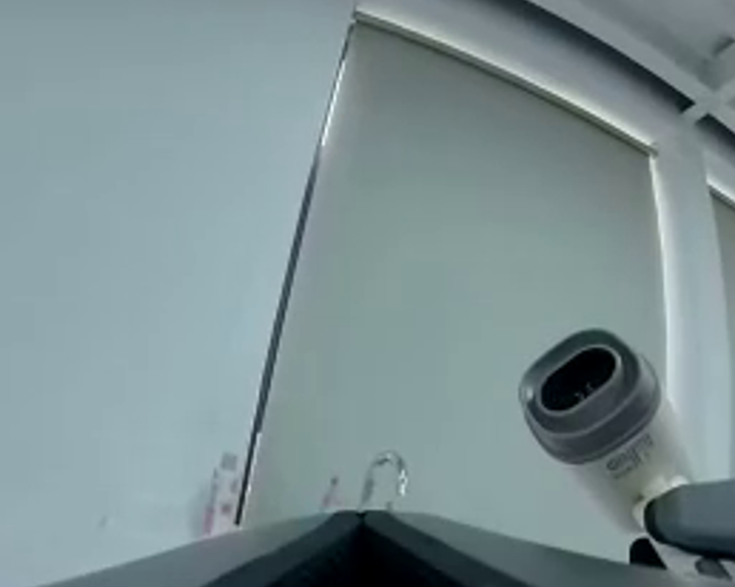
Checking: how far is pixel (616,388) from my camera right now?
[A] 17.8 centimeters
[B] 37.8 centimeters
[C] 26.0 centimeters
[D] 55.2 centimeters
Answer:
[A] 17.8 centimeters
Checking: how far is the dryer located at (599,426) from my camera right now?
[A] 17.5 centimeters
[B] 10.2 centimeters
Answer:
[A] 17.5 centimeters
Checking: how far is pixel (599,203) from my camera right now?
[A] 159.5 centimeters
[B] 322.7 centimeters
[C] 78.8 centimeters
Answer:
[A] 159.5 centimeters
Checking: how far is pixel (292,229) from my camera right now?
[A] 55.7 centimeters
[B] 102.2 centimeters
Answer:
[B] 102.2 centimeters
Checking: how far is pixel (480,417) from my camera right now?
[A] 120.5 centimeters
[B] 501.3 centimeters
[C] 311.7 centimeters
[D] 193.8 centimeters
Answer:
[A] 120.5 centimeters
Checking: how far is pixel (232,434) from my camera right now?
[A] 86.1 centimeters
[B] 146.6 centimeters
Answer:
[A] 86.1 centimeters
